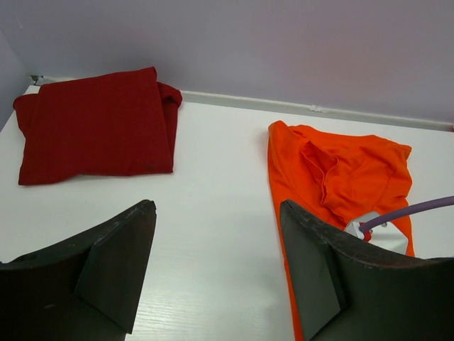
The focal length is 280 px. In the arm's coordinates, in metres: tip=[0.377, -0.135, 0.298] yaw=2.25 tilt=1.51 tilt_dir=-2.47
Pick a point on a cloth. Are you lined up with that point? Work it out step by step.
Cloth: pixel (108, 124)
Spot straight below the gripper: (200, 304)
Error right in the picture ≈ -0.177 m
Error up in the picture ≈ 0.276 m
Picture right, in the arm's axes = (cos(yaw), sin(yaw)) = (cos(2.25), sin(2.25)) = (-0.628, 0.778)
Picture up, in the arm's axes = (-sin(yaw), cos(yaw)) = (-0.778, -0.628)
Move = error right × picture right + error up × picture up = -0.177 × (-0.628, 0.778) + 0.276 × (-0.778, -0.628) = (-0.104, -0.311) m
Target = tip + move = (0.377, -0.135) + (-0.104, -0.311) = (0.273, -0.446) m
Length of the move = √((-0.104)² + (-0.311)²) = 0.328 m
Lined up (within 0.02 m)? 0.328 ≥ 0.02, so no
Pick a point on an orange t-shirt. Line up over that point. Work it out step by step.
Orange t-shirt: pixel (342, 177)
Spot straight below the gripper: (200, 304)
Error right in the picture ≈ 0.246 m
Error up in the picture ≈ 0.212 m
Picture right, in the arm's axes = (cos(yaw), sin(yaw)) = (cos(2.25), sin(2.25)) = (-0.628, 0.778)
Picture up, in the arm's axes = (-sin(yaw), cos(yaw)) = (-0.778, -0.628)
Move = error right × picture right + error up × picture up = 0.246 × (-0.628, 0.778) + 0.212 × (-0.778, -0.628) = (-0.319, 0.058) m
Target = tip + move = (0.377, -0.135) + (-0.319, 0.058) = (0.058, -0.077) m
Length of the move = √((-0.319)² + 0.058²) = 0.324 m
Lined up before moving (within 0.02 m)? 0.324 ≥ 0.02, so no
